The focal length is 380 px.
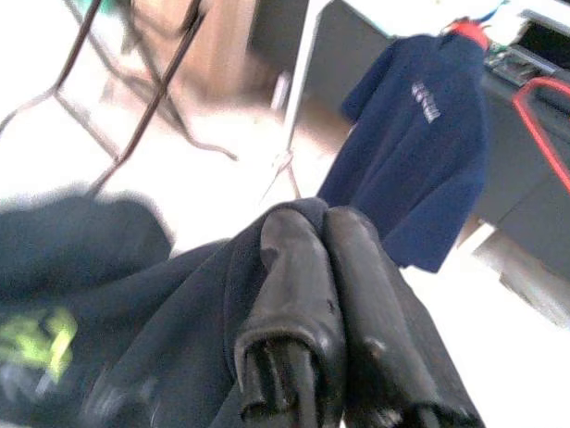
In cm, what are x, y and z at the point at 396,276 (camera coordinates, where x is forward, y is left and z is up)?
(7.0, -2.1, -1.2)

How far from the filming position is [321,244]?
7.9 centimetres

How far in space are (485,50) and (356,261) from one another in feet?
2.070

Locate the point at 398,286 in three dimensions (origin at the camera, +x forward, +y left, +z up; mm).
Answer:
(66, -20, -13)

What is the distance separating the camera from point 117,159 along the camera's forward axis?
3.839 feet

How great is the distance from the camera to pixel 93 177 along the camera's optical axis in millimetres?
1096

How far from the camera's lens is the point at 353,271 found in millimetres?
66

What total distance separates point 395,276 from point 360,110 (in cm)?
71.7

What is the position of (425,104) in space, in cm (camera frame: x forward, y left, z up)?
(59.1, -22.1, 17.2)

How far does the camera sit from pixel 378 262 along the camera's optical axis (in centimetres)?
6.9

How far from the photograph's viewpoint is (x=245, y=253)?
0.111 meters

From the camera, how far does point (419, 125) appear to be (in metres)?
0.593

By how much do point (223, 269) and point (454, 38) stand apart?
0.625m

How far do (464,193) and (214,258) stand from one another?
0.463m

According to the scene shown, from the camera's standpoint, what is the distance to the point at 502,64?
1.029m

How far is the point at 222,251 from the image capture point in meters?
0.121
